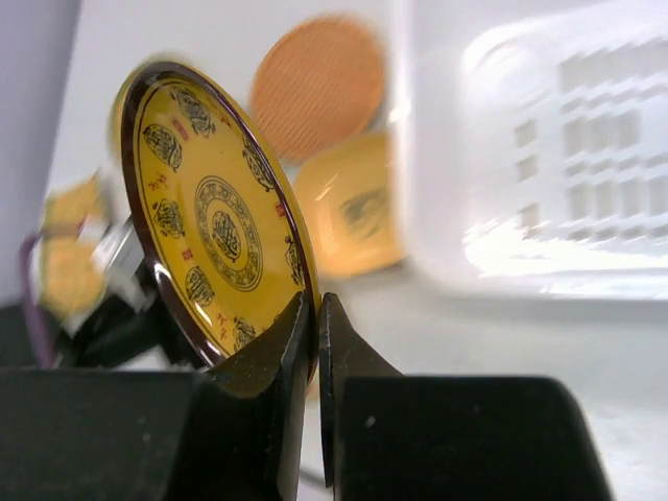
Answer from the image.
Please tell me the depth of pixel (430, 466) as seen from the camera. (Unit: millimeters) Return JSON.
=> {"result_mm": 29}
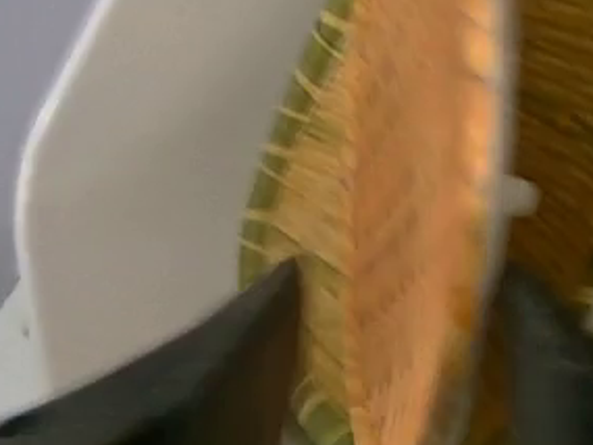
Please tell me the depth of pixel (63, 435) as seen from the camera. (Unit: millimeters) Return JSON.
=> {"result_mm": 74}
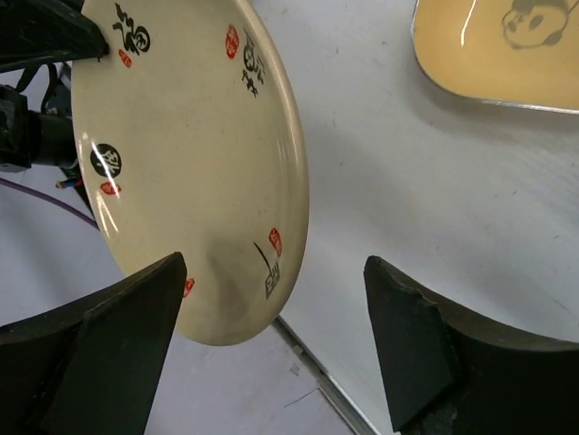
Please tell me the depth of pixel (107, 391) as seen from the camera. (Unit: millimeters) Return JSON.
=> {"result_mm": 85}
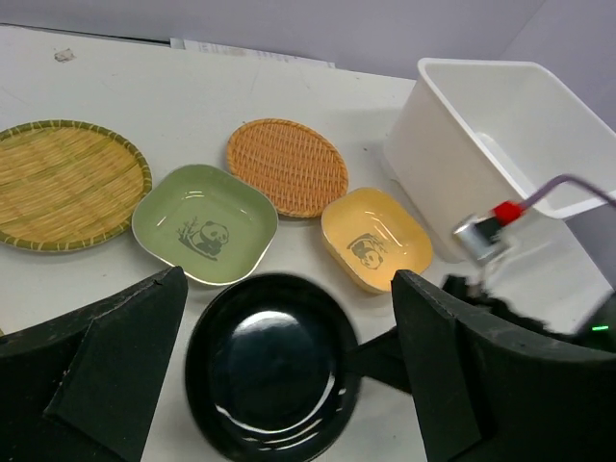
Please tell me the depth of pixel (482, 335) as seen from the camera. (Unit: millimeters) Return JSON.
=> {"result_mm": 80}
